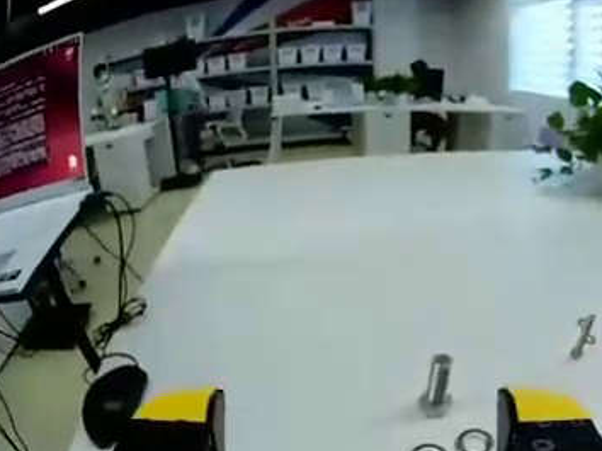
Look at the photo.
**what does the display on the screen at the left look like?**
it has a red background with rows of pale text on it.

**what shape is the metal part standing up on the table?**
a cylinder with a wider base

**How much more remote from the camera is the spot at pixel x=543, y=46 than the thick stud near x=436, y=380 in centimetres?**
Approximately 262.0 cm

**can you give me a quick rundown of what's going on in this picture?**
a gripper with yellow and black fingers is over a big white table with a few small metal parts on it. behind it there's a workshop or office with shelves of white bins, more desks and a bright window. a screen and some loose cables are off to the left.

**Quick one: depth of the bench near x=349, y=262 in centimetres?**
Approximately 58.9 cm

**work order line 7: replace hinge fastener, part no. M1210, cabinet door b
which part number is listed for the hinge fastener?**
M1210

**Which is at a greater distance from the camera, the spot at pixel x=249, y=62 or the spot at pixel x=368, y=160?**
The spot at pixel x=249, y=62

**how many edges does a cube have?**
twelve edges

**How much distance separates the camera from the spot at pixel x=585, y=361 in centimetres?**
Approximately 30.1 cm

